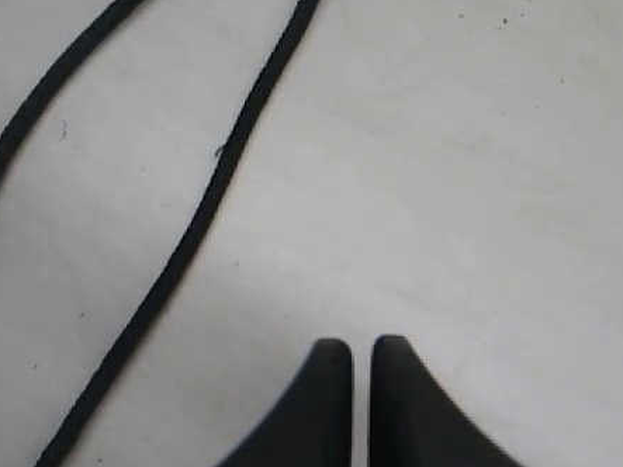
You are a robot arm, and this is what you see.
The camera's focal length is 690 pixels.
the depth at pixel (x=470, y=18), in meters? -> The depth is 0.253 meters.
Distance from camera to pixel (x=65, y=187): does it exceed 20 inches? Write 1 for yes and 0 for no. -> 0
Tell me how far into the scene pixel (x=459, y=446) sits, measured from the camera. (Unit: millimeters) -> The camera is 80 millimeters from pixel (x=459, y=446).
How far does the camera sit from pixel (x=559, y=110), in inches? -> That's 9.7 inches.
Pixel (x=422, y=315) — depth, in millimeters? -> It's about 235 millimeters away.
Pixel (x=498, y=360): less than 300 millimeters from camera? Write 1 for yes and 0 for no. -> 1
